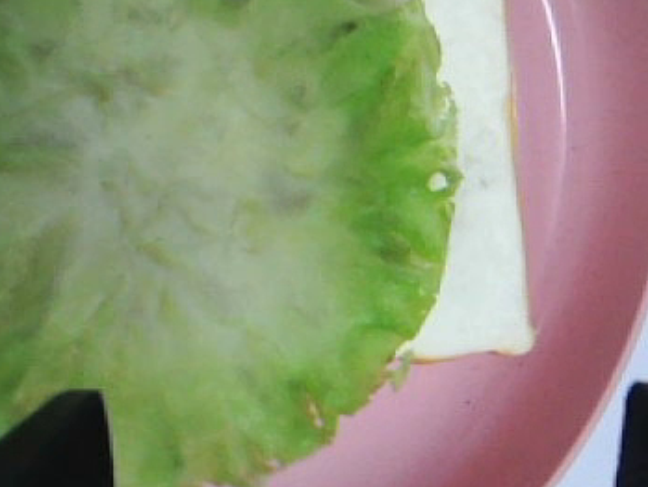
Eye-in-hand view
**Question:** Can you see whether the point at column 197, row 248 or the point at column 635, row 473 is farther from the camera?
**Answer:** point at column 197, row 248

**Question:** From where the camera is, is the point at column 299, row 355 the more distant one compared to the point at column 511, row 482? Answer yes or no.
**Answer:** no

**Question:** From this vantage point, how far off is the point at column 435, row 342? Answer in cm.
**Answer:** 20.6

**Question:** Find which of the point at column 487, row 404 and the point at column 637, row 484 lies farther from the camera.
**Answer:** point at column 487, row 404

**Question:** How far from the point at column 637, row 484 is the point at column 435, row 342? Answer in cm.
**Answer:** 9.4

